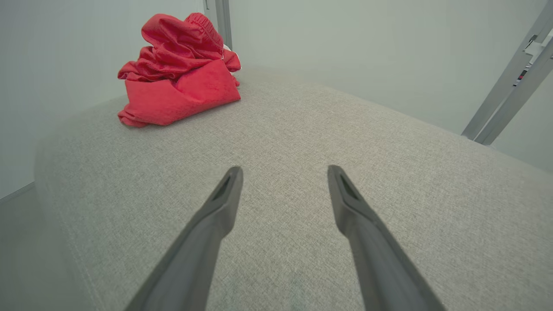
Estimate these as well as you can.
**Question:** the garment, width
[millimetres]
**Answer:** 195

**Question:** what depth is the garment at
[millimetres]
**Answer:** 319

